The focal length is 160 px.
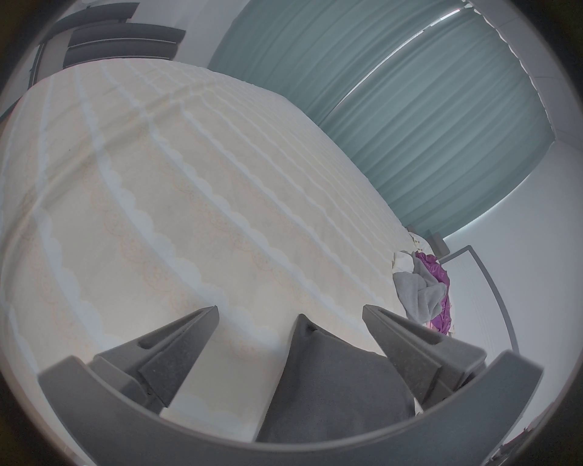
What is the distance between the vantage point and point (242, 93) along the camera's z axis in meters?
0.42

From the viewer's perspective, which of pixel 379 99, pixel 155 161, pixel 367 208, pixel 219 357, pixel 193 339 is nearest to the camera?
pixel 193 339

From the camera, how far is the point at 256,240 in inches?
6.54

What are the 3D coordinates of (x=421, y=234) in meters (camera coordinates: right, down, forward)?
(1.397, 0.020, 1.388)

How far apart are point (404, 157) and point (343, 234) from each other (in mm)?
1350

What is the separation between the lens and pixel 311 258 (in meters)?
0.21

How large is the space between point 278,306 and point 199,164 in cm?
18.5

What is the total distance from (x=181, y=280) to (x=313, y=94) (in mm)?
1628

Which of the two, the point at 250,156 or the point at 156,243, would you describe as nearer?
the point at 156,243

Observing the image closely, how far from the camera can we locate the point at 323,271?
8.22 inches

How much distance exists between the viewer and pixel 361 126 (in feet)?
3.65

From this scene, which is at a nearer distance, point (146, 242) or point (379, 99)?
point (146, 242)

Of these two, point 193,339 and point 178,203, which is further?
point 178,203

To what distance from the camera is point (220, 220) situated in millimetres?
151

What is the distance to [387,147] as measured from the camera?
1.12 m

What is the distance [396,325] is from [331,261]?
0.17 m

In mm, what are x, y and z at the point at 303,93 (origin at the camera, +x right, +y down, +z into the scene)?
(115, -1245, 1121)

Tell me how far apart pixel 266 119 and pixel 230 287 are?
0.46 meters

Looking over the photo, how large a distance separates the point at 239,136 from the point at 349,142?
1305 millimetres

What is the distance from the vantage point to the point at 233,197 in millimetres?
176

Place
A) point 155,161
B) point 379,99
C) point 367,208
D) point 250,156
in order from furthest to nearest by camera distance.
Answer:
1. point 379,99
2. point 367,208
3. point 250,156
4. point 155,161

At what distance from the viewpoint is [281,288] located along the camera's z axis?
15.5 centimetres

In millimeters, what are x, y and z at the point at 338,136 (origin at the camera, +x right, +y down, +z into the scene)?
(417, -860, 1230)
